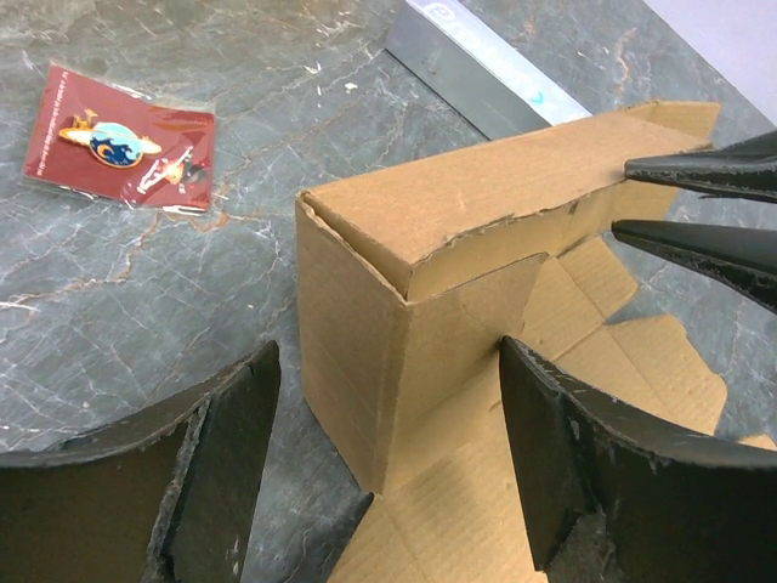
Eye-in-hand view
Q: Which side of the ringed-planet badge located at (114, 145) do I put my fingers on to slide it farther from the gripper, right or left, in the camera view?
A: Right
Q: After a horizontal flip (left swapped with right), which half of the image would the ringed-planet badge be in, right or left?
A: Right
